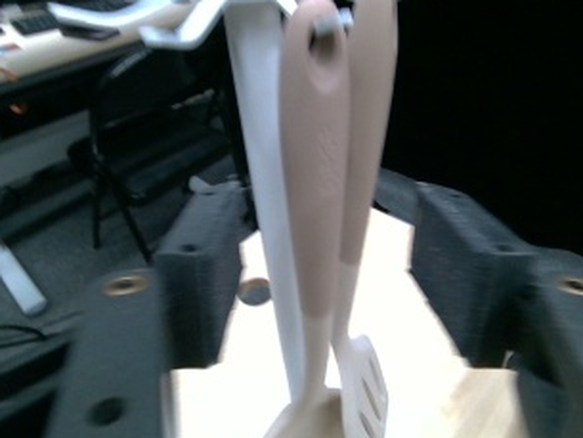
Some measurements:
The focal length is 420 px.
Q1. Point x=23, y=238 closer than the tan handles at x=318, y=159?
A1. nope

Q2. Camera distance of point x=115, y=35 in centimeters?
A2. 115.1cm.

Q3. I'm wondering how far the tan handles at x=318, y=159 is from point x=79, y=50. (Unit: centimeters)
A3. About 117.0cm.

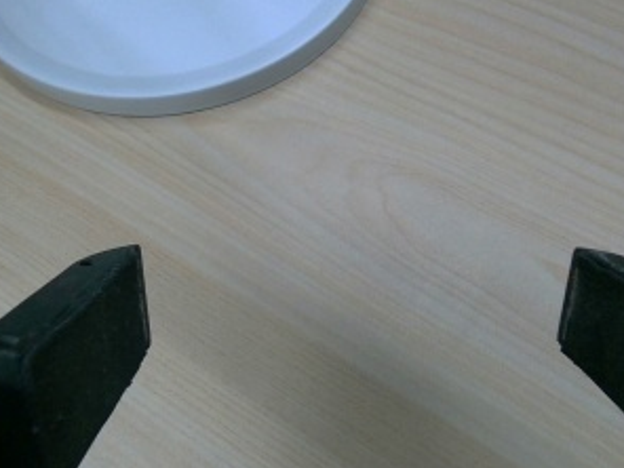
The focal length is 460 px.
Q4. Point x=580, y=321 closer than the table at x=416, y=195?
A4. yep

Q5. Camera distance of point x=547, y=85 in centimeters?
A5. 19.6cm.

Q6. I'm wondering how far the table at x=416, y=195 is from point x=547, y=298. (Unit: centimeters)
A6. About 6.1cm.

